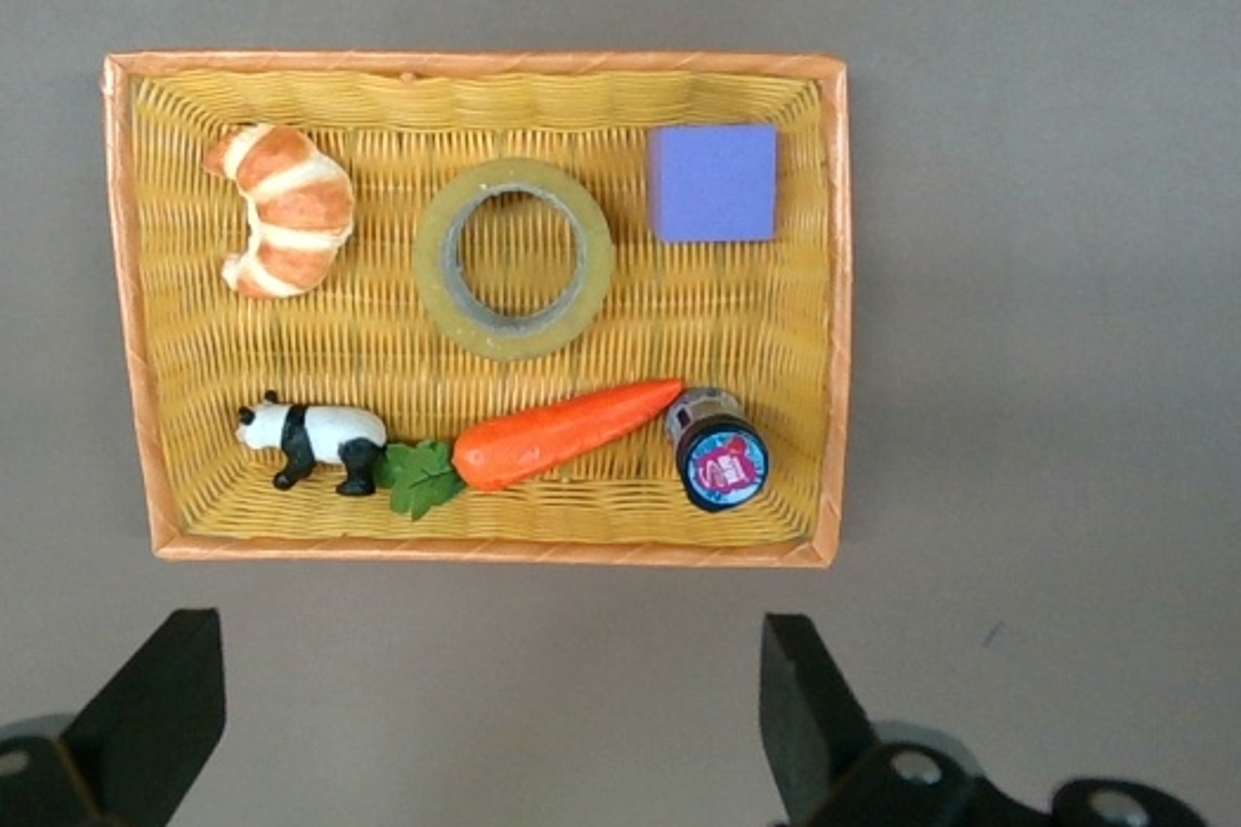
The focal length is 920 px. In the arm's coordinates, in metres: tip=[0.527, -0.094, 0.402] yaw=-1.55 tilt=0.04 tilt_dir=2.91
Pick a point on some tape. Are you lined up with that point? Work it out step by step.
Tape: at (502, 336)
Going straight down, the gripper lands at: (537, 351)
Gap right in the picture: about -0.020 m
Gap up in the picture: about 0.008 m
Picture right, in the arm's axes = (cos(yaw), sin(yaw)) = (cos(-1.55), sin(-1.55)) = (0.021, -1.000)
Picture up, in the arm's axes = (-sin(yaw), cos(yaw)) = (1.000, 0.021)
Move = gap right * picture right + gap up * picture up = -0.020 * (0.021, -1.000) + 0.008 * (1.000, 0.021) = (0.008, 0.020) m
New position = tip + move = (0.527, -0.094) + (0.008, 0.020) = (0.535, -0.074) m
Length of the move = sqrt(0.008^2 + 0.020^2) = 0.022 m
Lined up (within 0.02 m)? 0.022 >= 0.02, so no
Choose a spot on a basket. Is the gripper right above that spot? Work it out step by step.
Basket: at (748, 322)
Going straight down, the gripper lands at: (537, 351)
Gap right in the picture: about 0.126 m
Gap up in the picture: about 0.007 m
Picture right, in the arm's axes = (cos(yaw), sin(yaw)) = (cos(-1.55), sin(-1.55)) = (0.021, -1.000)
Picture up, in the arm's axes = (-sin(yaw), cos(yaw)) = (1.000, 0.021)
Move = gap right * picture right + gap up * picture up = 0.126 * (0.021, -1.000) + 0.007 * (1.000, 0.021) = (0.010, -0.126) m
New position = tip + move = (0.527, -0.094) + (0.010, -0.126) = (0.537, -0.220) m
Length of the move = sqrt(0.010^2 + (-0.126)^2) = 0.126 m
Lined up (within 0.02 m)? 0.126 >= 0.02, so no
